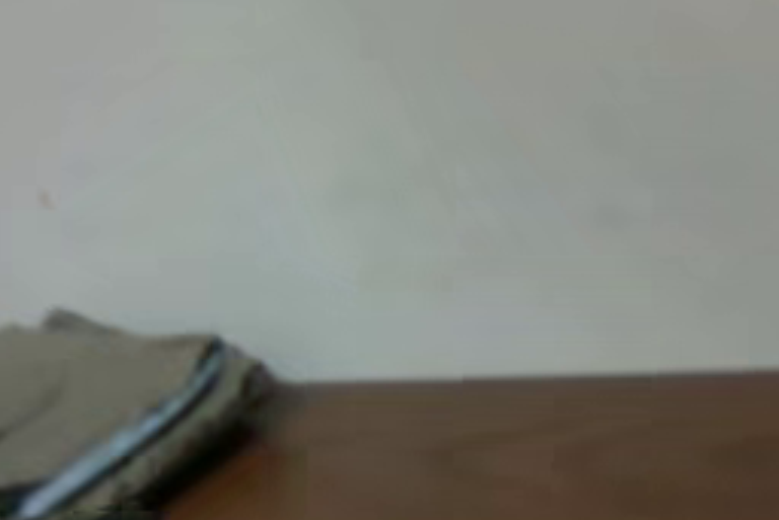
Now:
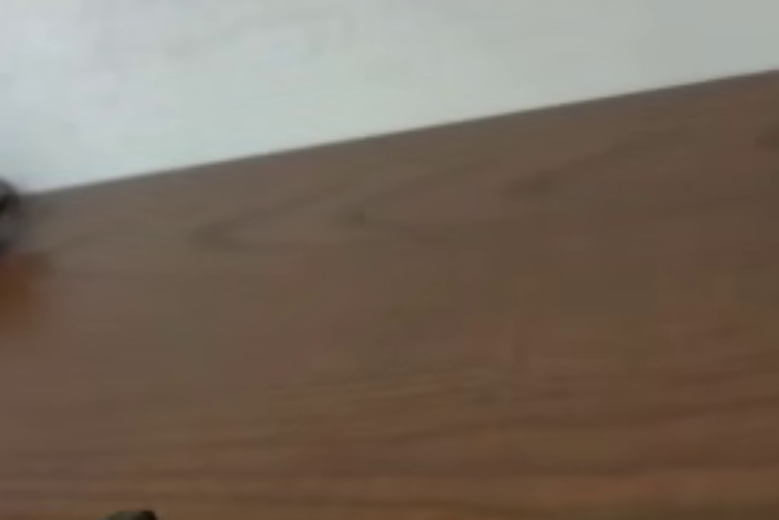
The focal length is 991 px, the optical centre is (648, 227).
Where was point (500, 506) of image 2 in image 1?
out of view
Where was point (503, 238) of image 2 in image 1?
[712, 507]
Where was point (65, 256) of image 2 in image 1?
[312, 453]
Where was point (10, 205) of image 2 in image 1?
[272, 395]
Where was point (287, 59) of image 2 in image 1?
[528, 299]
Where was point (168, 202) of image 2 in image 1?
[405, 413]
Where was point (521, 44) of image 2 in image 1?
[742, 311]
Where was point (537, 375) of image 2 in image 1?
out of view
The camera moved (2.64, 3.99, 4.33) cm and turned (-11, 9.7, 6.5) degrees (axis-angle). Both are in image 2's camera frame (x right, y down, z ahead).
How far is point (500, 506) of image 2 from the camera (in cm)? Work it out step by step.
In image 1: out of view, so can't triangulate
Depth ≈ 33.7 cm
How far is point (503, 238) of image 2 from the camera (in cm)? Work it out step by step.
In image 1: (712, 507)
Lens distortion: small
With the camera's turn undone = (712, 507) rotated by (11, -9.7, -6.5) degrees = (564, 311)
Disparity in y = 311 - 238 = 73 px
Pixels from centre = 311 - 227 = 84 px
Depth = (focal length × move down - pixels from centre × move ahead) / disparity = (991 × 3.99 - 84 × 4.33) / 73 = (3954.09 - 363.72) / 73 = 3590.37 / 73 = 49.2 cm
